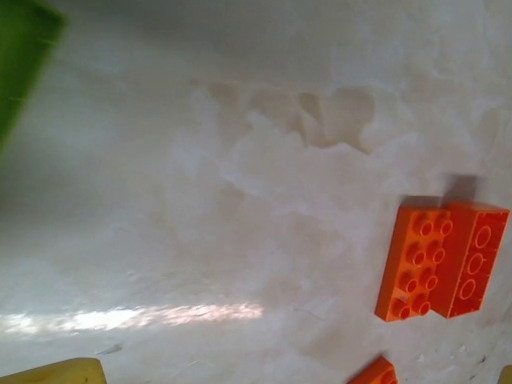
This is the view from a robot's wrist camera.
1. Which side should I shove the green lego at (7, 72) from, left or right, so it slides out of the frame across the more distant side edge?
Left.
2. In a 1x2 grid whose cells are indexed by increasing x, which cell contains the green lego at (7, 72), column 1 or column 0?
Column 0.
